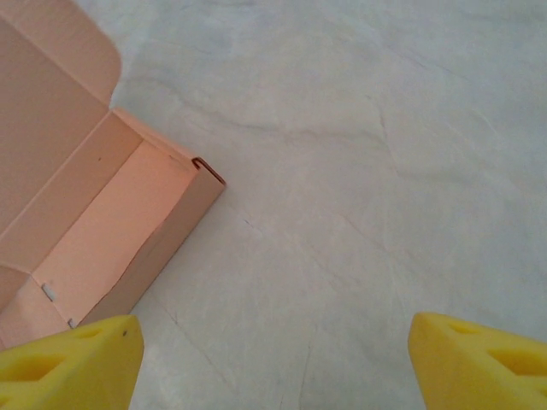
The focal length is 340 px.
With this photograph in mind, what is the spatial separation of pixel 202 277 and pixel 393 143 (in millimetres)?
156

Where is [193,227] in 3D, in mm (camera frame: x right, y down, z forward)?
(-55, 15, 242)

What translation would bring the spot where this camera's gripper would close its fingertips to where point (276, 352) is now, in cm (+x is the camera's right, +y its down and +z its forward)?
(0.3, 4.9, 10.0)

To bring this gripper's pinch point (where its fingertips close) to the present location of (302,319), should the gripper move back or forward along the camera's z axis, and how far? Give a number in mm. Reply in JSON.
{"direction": "forward", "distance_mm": 103}

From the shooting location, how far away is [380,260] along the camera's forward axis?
19.5cm

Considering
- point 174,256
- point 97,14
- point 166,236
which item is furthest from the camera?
point 97,14

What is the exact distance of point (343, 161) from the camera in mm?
228

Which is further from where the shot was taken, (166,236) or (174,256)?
(174,256)

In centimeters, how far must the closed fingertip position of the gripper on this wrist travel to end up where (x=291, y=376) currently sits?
11.1

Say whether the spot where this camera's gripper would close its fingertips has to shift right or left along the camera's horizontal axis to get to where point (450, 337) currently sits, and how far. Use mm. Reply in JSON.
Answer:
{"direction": "right", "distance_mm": 39}

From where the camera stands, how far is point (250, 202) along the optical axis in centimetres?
23.8

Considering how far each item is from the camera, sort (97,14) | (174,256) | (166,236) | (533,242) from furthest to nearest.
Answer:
(97,14) → (174,256) → (166,236) → (533,242)

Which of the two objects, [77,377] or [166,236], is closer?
[77,377]

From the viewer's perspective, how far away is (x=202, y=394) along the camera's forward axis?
0.196m

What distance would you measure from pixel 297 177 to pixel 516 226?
0.131m

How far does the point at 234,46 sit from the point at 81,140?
0.516 feet

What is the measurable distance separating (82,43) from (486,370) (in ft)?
0.891

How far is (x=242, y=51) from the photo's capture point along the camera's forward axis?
30.2cm

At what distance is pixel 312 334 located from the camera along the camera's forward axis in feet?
0.626

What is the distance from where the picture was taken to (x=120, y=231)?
0.262m

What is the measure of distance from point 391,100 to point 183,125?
0.168 m

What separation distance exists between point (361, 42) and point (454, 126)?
0.104 m

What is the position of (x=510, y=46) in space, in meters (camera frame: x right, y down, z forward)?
(0.162, -0.107, 0.224)

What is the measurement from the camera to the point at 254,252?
0.727 ft

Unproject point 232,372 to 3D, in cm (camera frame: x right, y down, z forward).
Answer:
(-2.2, 9.8, 19.6)

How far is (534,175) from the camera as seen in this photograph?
0.188m

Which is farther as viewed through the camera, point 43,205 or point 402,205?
point 43,205
